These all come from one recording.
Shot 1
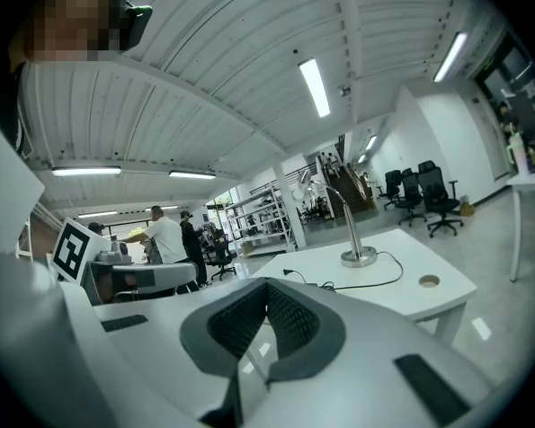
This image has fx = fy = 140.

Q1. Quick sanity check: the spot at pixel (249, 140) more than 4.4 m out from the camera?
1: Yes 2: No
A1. 2

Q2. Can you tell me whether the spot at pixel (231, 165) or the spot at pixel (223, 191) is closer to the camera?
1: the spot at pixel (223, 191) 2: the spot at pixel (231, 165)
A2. 2

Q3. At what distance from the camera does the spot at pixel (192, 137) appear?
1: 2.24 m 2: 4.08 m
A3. 1

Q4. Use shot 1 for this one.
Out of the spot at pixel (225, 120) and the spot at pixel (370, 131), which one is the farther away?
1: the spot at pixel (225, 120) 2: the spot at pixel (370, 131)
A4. 2

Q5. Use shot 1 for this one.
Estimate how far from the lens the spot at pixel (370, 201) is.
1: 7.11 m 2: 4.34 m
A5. 2

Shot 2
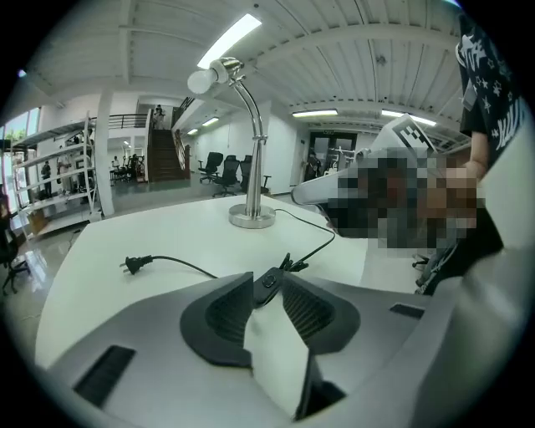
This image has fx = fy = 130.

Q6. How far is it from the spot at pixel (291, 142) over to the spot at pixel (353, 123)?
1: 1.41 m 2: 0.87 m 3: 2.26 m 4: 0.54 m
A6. 3

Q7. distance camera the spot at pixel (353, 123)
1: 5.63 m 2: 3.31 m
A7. 2

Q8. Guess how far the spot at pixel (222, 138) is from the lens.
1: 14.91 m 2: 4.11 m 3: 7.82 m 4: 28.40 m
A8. 2

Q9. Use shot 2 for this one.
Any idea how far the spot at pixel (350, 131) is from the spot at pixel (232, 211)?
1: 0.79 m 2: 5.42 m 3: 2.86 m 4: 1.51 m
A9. 2

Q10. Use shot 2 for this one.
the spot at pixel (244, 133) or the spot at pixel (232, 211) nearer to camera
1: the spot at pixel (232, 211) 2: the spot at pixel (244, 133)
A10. 1

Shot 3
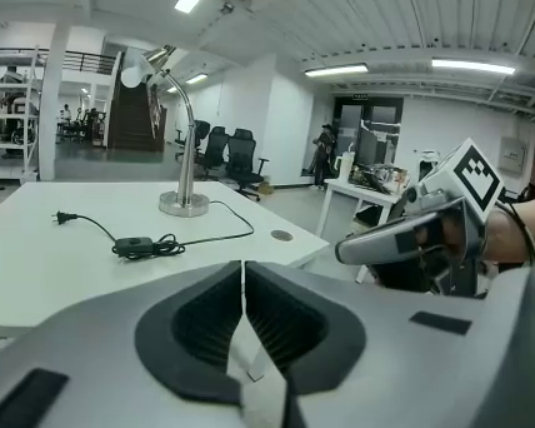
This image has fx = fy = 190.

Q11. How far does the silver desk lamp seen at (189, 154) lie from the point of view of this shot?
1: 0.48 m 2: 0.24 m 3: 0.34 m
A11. 1

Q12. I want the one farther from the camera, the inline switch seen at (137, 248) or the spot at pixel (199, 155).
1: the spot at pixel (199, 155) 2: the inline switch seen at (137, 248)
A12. 1

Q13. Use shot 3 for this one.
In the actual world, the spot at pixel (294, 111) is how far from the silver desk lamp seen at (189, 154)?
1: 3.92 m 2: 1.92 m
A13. 1

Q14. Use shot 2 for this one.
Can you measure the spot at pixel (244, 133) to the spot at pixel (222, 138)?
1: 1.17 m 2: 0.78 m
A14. 1

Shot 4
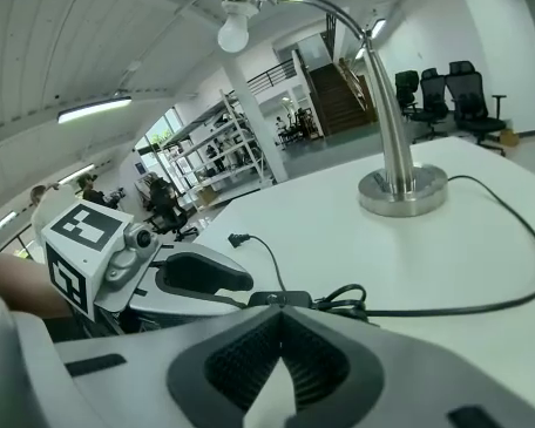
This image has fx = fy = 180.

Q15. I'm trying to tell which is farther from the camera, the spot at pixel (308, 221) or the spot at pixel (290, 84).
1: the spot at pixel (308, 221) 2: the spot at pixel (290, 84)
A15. 2

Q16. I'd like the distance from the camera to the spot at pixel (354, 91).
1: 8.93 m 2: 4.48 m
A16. 2

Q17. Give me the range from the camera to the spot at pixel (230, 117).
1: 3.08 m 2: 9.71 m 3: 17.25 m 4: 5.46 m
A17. 1

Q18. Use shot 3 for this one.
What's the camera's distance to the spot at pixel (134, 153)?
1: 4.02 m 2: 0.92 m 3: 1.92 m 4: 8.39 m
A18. 1

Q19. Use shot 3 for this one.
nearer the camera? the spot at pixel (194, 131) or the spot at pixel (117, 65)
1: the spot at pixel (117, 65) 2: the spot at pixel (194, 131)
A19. 2

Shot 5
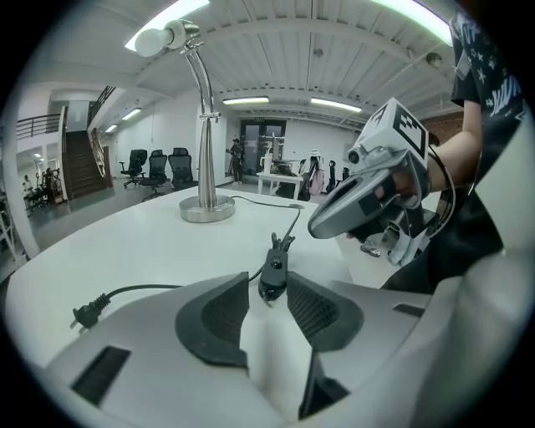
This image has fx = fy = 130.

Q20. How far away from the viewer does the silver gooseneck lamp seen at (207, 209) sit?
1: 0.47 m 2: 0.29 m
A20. 2

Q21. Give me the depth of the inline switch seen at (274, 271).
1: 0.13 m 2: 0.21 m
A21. 1

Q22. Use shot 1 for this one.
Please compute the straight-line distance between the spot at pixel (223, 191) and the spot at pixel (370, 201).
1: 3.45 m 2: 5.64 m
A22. 2

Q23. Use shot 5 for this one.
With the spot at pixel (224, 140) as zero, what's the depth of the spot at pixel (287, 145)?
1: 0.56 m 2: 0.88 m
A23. 2

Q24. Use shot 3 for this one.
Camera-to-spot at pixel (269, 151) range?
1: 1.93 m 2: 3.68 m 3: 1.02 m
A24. 2

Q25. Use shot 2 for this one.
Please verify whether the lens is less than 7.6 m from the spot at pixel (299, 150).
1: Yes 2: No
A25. 1

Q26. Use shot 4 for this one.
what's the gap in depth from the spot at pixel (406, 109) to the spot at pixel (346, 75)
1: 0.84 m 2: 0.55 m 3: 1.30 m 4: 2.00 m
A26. 4

